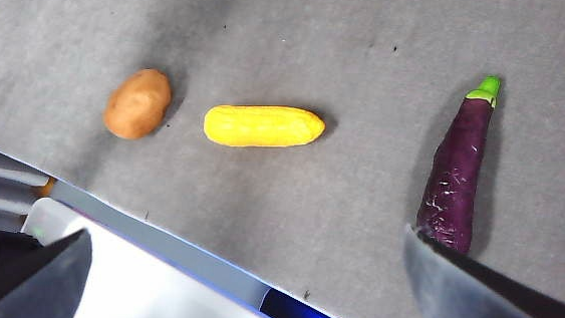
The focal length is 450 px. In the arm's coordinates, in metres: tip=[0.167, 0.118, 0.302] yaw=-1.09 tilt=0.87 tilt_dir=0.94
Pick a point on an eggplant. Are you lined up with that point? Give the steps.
Eggplant: pixel (445, 214)
Spot straight below the gripper: (419, 312)
Offset right in the image ≈ 0.033 m
Offset up in the image ≈ 0.067 m
Image right, in the arm's axes = (cos(yaw), sin(yaw)) = (cos(-1.09), sin(-1.09)) = (0.462, -0.887)
Image up, in the arm's axes = (-sin(yaw), cos(yaw)) = (0.887, 0.462)
Move = offset right · image right + offset up · image up = 0.033 · (0.462, -0.887) + 0.067 · (0.887, 0.462) = (0.075, 0.002) m
New position = tip + move = (0.167, 0.118) + (0.075, 0.002) = (0.242, 0.120) m
Distance to move = √(0.075² + 0.002²) = 0.075 m
Lined up (within 0.02 m)? 0.075 ≥ 0.02, so no
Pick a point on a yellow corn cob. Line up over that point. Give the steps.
Yellow corn cob: pixel (231, 125)
Spot straight below the gripper: (419, 312)
Offset right in the image ≈ -0.155 m
Offset up in the image ≈ 0.178 m
Image right, in the arm's axes = (cos(yaw), sin(yaw)) = (cos(-1.09), sin(-1.09)) = (0.462, -0.887)
Image up, in the arm's axes = (-sin(yaw), cos(yaw)) = (0.887, 0.462)
Move = offset right · image right + offset up · image up = -0.155 · (0.462, -0.887) + 0.178 · (0.887, 0.462) = (0.086, 0.220) m
New position = tip + move = (0.167, 0.118) + (0.086, 0.220) = (0.253, 0.338) m
Distance to move = √(0.086² + 0.220²) = 0.236 m
Lined up to begin with (within 0.02 m)? 0.236 ≥ 0.02, so no
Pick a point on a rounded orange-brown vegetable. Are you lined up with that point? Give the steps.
Rounded orange-brown vegetable: pixel (137, 103)
Spot straight below the gripper: (419, 312)
Offset right in the image ≈ -0.277 m
Offset up in the image ≈ 0.228 m
Image right, in the arm's axes = (cos(yaw), sin(yaw)) = (cos(-1.09), sin(-1.09)) = (0.462, -0.887)
Image up, in the arm's axes = (-sin(yaw), cos(yaw)) = (0.887, 0.462)
Move = offset right · image right + offset up · image up = -0.277 · (0.462, -0.887) + 0.228 · (0.887, 0.462) = (0.074, 0.351) m
New position = tip + move = (0.167, 0.118) + (0.074, 0.351) = (0.241, 0.469) m
Distance to move = √(0.074² + 0.351²) = 0.359 m
Lined up (within 0.02 m)? 0.359 ≥ 0.02, so no
